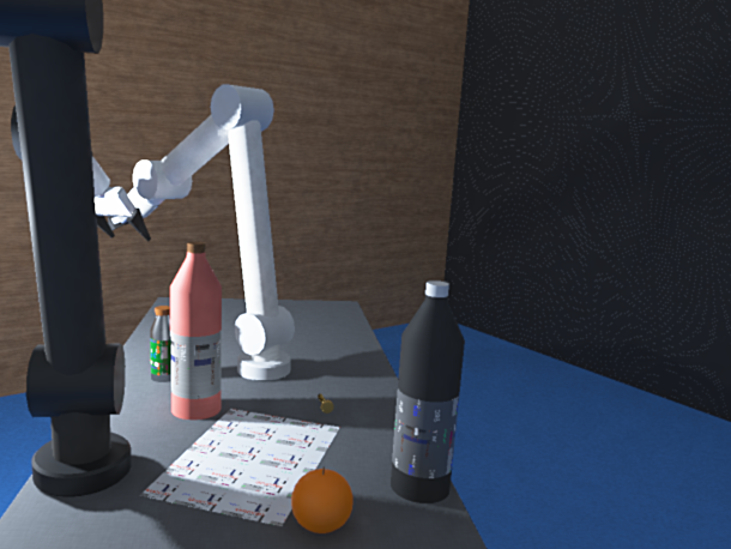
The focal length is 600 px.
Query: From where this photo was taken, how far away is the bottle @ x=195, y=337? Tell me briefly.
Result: The distance between the lens and the bottle @ x=195, y=337 is 102.3cm.
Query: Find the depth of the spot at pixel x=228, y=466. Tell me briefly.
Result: The spot at pixel x=228, y=466 lies at roughly 91.2cm from the camera.
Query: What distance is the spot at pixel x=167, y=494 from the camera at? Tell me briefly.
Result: The spot at pixel x=167, y=494 appears at a camera distance of 83.1cm.
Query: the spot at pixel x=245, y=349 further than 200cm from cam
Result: Nope
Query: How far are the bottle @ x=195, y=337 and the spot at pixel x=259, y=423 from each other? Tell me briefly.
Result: The real-world distance between the bottle @ x=195, y=337 and the spot at pixel x=259, y=423 is approximately 19.1cm.
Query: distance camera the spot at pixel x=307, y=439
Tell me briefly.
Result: The spot at pixel x=307, y=439 sits 101.5cm from the camera.
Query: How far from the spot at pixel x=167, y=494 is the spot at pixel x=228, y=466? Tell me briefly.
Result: The 3D distance between the spot at pixel x=228, y=466 and the spot at pixel x=167, y=494 comes to 10.7cm.
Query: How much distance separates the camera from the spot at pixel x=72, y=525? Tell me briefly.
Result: Relative to the camera, the spot at pixel x=72, y=525 sits at a depth of 75.0cm.
